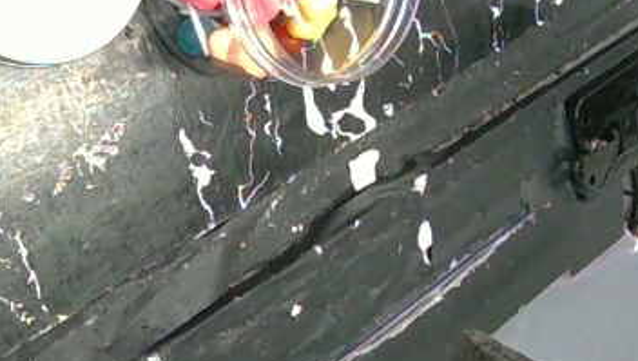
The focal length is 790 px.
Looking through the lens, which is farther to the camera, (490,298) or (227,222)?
(490,298)

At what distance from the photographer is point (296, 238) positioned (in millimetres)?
370

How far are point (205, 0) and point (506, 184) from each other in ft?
0.817

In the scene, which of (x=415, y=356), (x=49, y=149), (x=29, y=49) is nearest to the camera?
(x=29, y=49)

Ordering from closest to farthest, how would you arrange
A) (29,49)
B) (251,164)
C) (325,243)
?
1. (29,49)
2. (251,164)
3. (325,243)

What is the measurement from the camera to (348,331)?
1.300ft

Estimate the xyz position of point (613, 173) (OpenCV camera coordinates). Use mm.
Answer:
(187, -3, 528)

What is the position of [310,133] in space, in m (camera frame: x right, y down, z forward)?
(-0.005, -0.021, 0.357)

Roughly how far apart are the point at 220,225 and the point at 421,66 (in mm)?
134

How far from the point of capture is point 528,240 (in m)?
0.483

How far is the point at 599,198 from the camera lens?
530 millimetres

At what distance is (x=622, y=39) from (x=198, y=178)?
12.75 inches

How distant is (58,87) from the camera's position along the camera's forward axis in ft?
0.896

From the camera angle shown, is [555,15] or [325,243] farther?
[555,15]

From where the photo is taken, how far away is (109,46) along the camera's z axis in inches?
11.20

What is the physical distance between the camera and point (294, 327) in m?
0.371

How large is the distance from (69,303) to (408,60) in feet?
0.660

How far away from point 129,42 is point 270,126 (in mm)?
76

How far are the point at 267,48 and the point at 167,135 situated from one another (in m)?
0.058

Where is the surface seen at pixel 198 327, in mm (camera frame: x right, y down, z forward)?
(-53, 64, 335)

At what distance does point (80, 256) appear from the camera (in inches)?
11.34

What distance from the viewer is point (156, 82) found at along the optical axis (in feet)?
0.985

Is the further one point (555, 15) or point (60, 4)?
point (555, 15)
